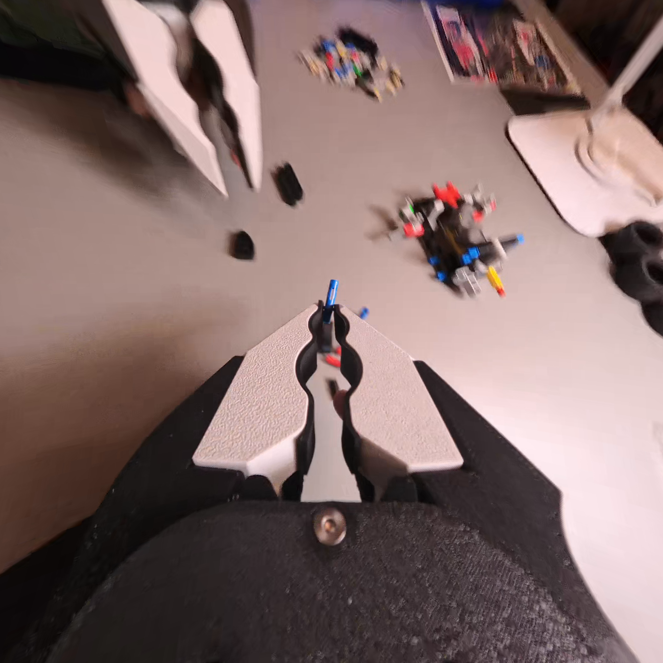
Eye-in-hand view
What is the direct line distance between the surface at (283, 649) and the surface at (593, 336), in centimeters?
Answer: approx. 32.8 centimeters
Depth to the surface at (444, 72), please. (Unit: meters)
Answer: approx. 0.355 meters
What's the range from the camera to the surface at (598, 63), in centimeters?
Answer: approx. 170.0 centimeters
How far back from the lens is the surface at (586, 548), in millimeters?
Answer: approx. 190 millimeters
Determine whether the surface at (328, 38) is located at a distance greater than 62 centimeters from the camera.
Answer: no
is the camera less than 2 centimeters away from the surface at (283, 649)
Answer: no
